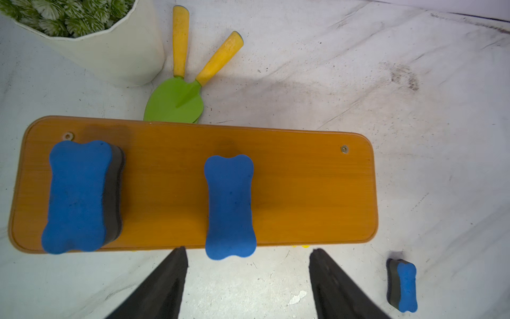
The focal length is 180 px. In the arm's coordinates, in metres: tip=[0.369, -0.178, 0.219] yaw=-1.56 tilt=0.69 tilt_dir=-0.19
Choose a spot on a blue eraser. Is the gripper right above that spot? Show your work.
Blue eraser: pixel (231, 238)
Where the gripper would land: (243, 242)
Offset right in the image ≈ -0.008 m
Offset up in the image ≈ 0.002 m
Image right, in the arm's axes = (cos(yaw), sin(yaw)) = (cos(-1.56), sin(-1.56)) = (0.011, -1.000)
Image up, in the arm's axes = (-sin(yaw), cos(yaw)) = (1.000, 0.011)
Move = offset right · image right + offset up · image up = -0.008 · (0.011, -1.000) + 0.002 · (1.000, 0.011) = (0.002, 0.008) m
Goal = tip + move = (0.369, -0.178) + (0.002, 0.008) = (0.371, -0.170) m
Distance to move = √(0.002² + 0.008²) = 0.008 m
Lined up (within 0.02 m)? 0.008 < 0.02, so yes
